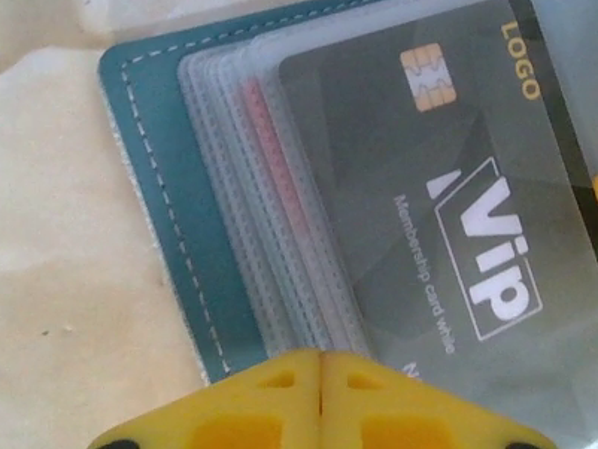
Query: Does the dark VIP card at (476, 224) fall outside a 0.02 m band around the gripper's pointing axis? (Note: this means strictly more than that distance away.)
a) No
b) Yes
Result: b
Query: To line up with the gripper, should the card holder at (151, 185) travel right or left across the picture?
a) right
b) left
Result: a
